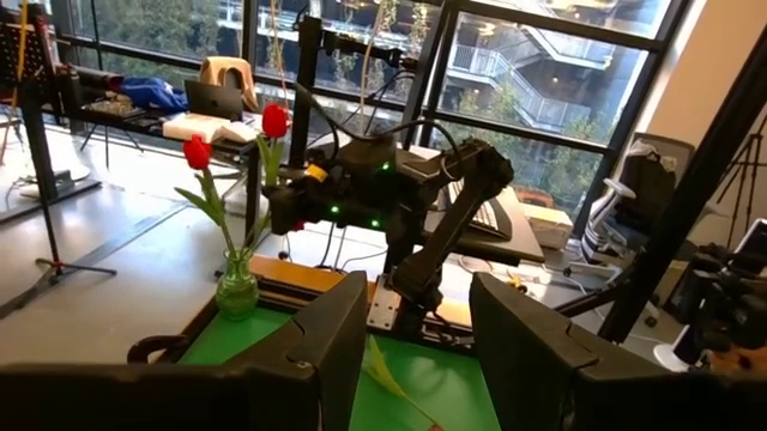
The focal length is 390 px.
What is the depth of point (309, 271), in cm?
88.7
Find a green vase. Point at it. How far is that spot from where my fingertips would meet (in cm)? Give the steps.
Where the fingertips would meet: pixel (423, 287), depth: about 11.0 cm
Green vase: pixel (237, 286), depth: about 68.7 cm
Ahead = object depth - fingertip depth = 68.7 - 11.0 = 57.7 cm
Right of the fingertips: about -27.6 cm
Down from the fingertips: about 10.1 cm
Distance = sqrt(ahead^2 + right^2 + down^2) = sqrt(57.7^2 + (-27.6)^2 + 10.1^2) = 64.8 cm
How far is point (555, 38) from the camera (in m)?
3.07
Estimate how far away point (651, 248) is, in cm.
62.0
